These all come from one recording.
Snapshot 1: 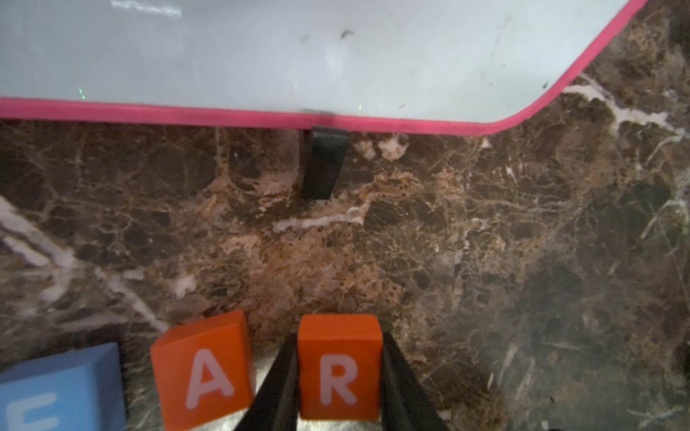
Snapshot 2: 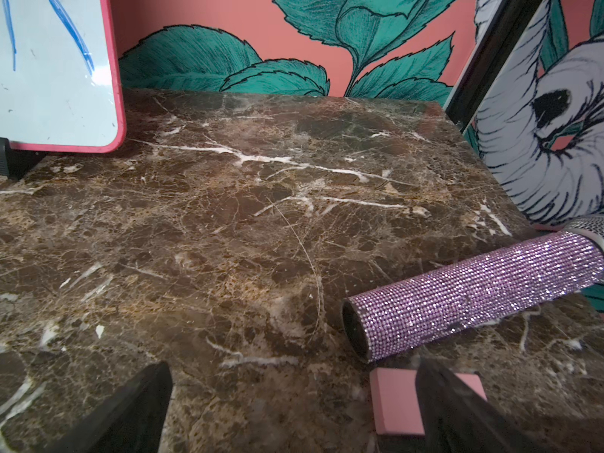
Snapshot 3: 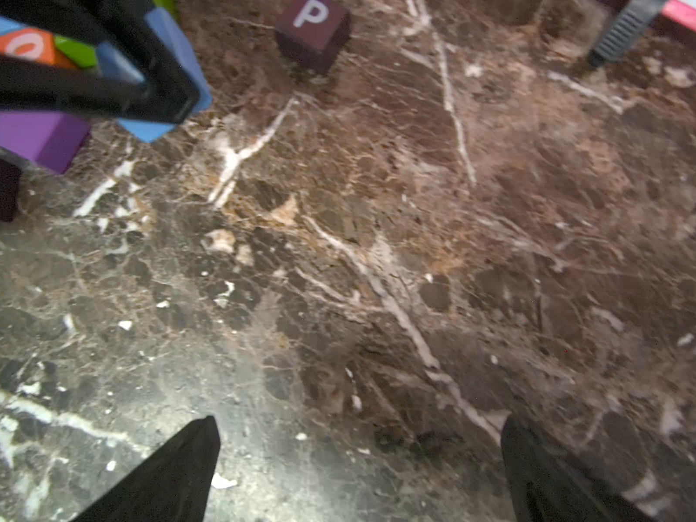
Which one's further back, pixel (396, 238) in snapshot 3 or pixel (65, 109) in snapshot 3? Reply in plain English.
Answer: For pixel (396, 238) in snapshot 3 versus pixel (65, 109) in snapshot 3, the deeper object is pixel (396, 238) in snapshot 3.
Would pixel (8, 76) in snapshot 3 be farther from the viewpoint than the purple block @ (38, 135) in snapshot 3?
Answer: No.
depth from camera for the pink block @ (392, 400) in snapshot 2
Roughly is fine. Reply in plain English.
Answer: The distance from the camera to the pink block @ (392, 400) in snapshot 2 is 14 cm.
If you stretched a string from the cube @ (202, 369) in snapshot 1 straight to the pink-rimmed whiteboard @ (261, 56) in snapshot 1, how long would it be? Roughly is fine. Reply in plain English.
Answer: A string stretched from the cube @ (202, 369) in snapshot 1 to the pink-rimmed whiteboard @ (261, 56) in snapshot 1 would measure 10 cm.
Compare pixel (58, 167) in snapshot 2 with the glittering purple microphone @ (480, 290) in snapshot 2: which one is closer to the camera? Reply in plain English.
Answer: For pixel (58, 167) in snapshot 2 versus the glittering purple microphone @ (480, 290) in snapshot 2, closer to the camera is the glittering purple microphone @ (480, 290) in snapshot 2.
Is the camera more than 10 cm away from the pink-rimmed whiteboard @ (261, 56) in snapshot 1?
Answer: No.
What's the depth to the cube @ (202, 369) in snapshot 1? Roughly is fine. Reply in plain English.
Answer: The cube @ (202, 369) in snapshot 1 has a depth from the camera of 9 cm.
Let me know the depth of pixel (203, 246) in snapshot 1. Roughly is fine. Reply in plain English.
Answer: From the lens, pixel (203, 246) in snapshot 1 is about 10 cm away.
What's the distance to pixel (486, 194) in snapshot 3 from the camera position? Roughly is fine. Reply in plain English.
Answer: The distance between the lens and pixel (486, 194) in snapshot 3 is 15 cm.
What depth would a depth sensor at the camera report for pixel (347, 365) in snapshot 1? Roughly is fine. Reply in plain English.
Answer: Seen from the camera, pixel (347, 365) in snapshot 1 lies at a depth of 8 cm.
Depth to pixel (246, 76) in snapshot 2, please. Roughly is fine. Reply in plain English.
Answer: Pixel (246, 76) in snapshot 2 appears at a camera distance of 39 cm.
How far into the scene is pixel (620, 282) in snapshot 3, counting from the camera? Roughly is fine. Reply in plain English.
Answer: In camera coordinates, pixel (620, 282) in snapshot 3 has a depth of 14 cm.
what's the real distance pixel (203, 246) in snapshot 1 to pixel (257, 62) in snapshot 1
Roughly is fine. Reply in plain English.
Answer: Pixel (203, 246) in snapshot 1 and pixel (257, 62) in snapshot 1 are 7 cm apart.
